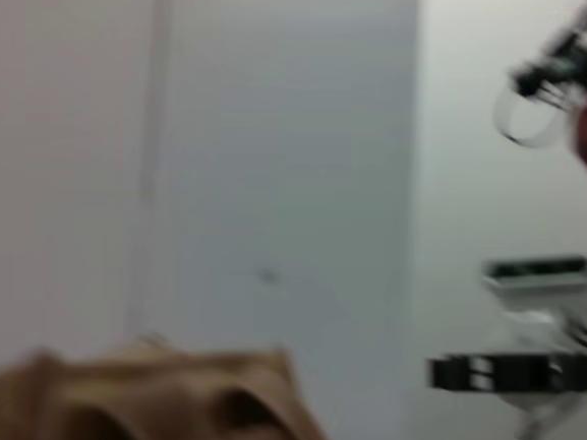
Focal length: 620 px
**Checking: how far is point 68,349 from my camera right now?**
Maybe 0.721 m.

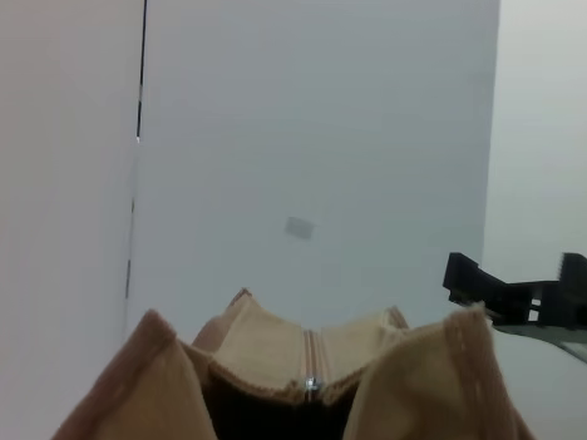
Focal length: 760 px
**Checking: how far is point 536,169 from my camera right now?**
Maybe 1.177 m.

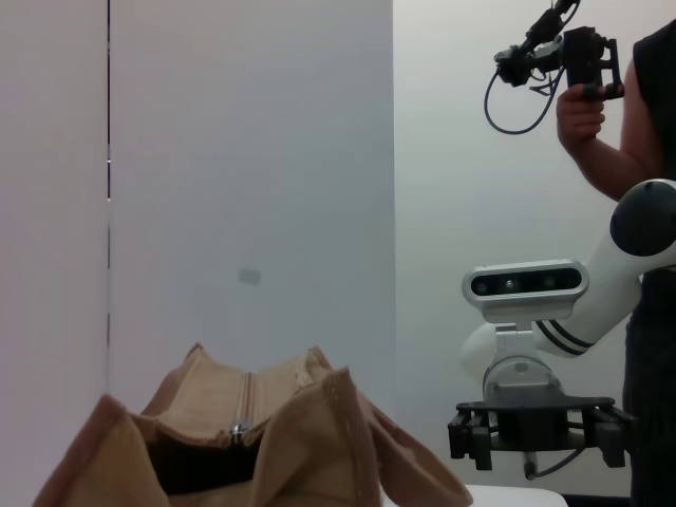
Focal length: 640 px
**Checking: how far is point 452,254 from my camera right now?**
Maybe 1.339 m.

